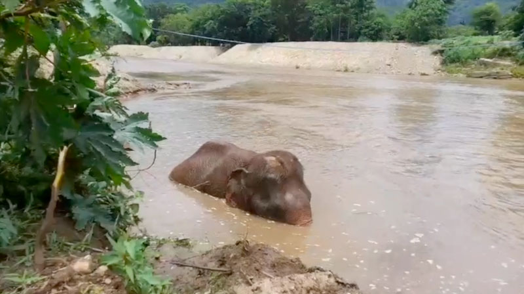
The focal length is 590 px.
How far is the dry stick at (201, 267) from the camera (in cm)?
350.0
